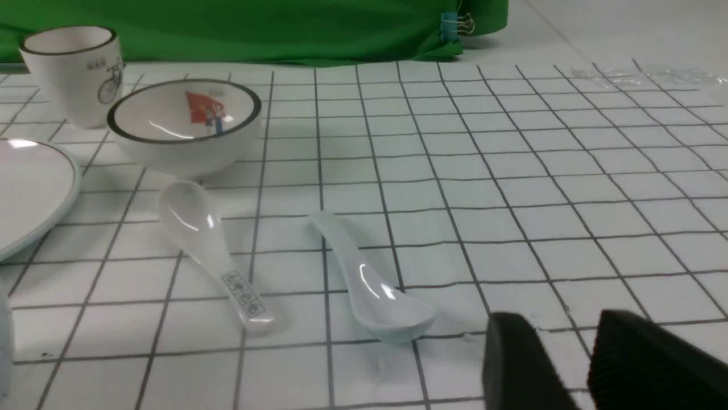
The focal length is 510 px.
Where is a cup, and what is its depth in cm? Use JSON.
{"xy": [71, 54], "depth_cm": 42.6}
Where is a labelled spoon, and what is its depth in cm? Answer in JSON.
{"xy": [188, 212], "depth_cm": 35.5}
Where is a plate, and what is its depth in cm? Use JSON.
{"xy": [38, 168], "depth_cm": 40.1}
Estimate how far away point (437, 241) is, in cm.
36.5
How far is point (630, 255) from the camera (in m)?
0.36
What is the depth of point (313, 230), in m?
0.37
